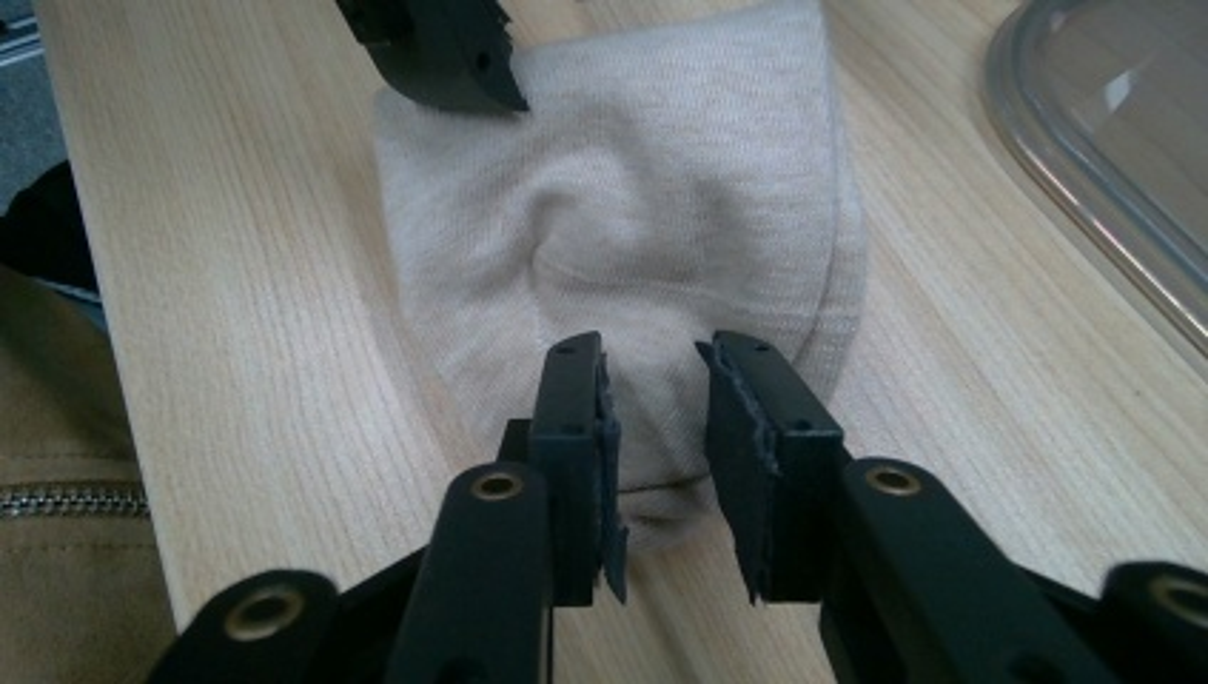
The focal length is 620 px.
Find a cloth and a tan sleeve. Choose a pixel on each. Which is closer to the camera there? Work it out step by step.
Cloth: pixel (628, 215), depth ≈ 10.1 cm
Tan sleeve: pixel (52, 480), depth ≈ 14.1 cm
Depths: 10.1 < 14.1
Answer: cloth
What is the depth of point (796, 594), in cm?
7.0
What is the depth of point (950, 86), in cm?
15.0
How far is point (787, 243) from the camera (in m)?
0.095
